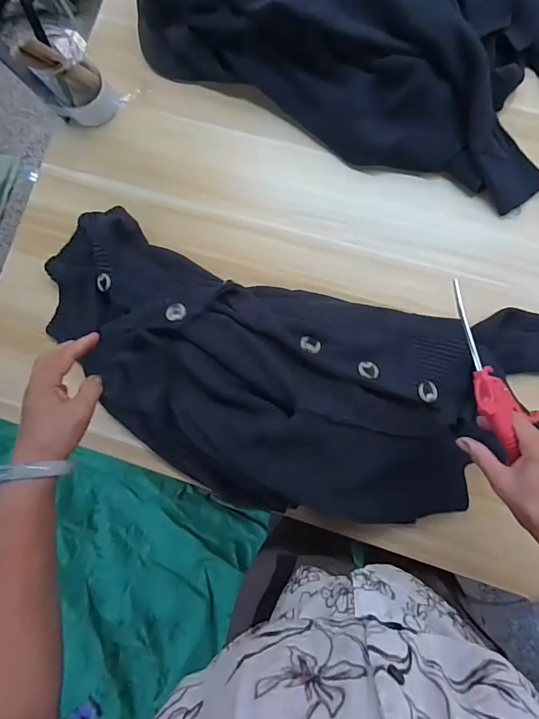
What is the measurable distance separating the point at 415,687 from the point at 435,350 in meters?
0.35

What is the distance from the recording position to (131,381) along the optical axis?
559 mm

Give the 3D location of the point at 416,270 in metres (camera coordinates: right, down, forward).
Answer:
(0.223, -0.135, 0.570)

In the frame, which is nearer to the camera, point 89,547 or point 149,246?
point 149,246

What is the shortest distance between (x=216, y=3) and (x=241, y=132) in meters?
0.16

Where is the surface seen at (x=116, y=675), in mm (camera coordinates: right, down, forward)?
(-438, 918, 1305)

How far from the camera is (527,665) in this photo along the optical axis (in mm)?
1125

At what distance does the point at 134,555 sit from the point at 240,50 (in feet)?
4.47

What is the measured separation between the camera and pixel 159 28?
0.59 meters

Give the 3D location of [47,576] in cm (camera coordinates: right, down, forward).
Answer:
(-18.8, 18.4, 37.9)

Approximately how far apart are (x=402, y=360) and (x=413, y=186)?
280 mm

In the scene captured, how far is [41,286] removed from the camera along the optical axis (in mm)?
650

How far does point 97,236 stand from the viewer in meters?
0.62

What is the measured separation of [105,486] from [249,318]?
106.5 cm

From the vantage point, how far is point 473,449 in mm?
422

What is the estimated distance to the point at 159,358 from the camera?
0.55 meters

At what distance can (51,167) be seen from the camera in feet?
2.13

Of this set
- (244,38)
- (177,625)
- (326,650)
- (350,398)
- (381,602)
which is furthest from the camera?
(177,625)

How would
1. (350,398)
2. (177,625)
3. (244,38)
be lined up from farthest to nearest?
1. (177,625)
2. (244,38)
3. (350,398)

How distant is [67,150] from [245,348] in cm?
46.4

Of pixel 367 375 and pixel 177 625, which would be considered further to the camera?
pixel 177 625

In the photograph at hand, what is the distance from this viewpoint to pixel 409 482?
525 millimetres
